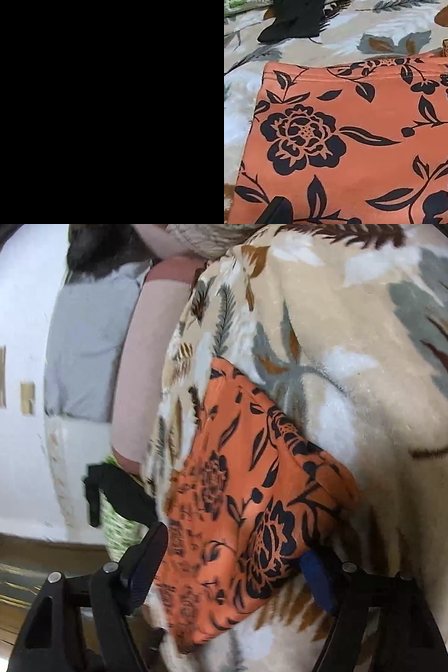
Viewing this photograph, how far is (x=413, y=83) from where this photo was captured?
0.240 meters

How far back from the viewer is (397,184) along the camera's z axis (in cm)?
16.7

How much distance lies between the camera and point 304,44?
40.0 cm

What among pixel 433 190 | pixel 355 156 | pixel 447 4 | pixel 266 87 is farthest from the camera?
pixel 447 4

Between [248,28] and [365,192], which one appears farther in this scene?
[248,28]

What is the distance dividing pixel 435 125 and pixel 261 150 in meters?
0.152

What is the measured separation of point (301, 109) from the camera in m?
0.240

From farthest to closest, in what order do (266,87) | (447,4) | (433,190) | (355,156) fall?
(447,4)
(266,87)
(355,156)
(433,190)

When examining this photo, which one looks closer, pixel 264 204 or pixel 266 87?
pixel 264 204

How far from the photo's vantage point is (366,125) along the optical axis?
0.701 ft

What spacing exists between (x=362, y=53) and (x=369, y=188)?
229mm

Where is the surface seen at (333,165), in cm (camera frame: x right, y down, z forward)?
(-0.2, 4.1, 19.0)

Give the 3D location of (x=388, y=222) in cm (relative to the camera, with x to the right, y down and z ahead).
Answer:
(3.3, 7.3, 14.9)

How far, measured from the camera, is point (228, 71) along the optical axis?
1.307 feet

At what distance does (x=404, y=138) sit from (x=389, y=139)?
0.012 metres

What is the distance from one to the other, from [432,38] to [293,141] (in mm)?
270

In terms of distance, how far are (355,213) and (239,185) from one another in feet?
0.317

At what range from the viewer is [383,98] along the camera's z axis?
0.233 m

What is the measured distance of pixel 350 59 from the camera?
0.345 metres

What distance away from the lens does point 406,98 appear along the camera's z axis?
22.7 centimetres

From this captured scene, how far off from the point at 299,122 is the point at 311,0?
335mm

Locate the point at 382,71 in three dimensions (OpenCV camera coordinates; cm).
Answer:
(4.9, -4.3, 25.9)

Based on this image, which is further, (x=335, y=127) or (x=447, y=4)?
(x=447, y=4)
